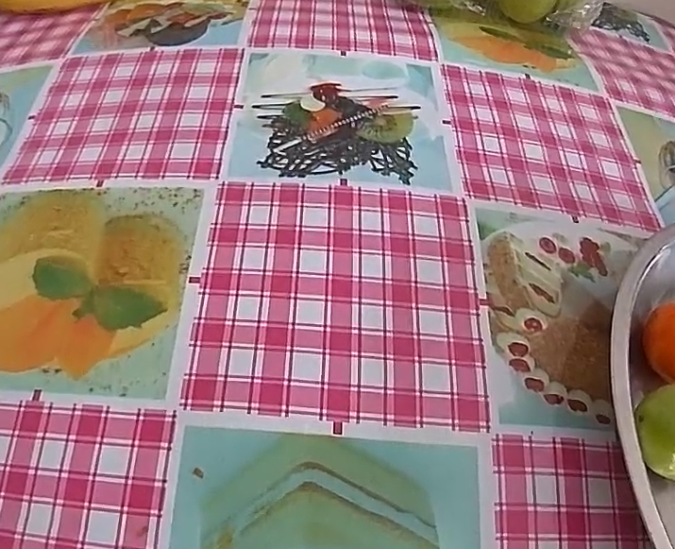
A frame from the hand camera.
The estimated depth of the point at (253, 531) from the camera is 18.7 centimetres.
The point at (214, 165) appears at a camera distance of 29.4 centimetres.
The point at (414, 416) and the point at (310, 235) sit about 9.7 centimetres from each other.
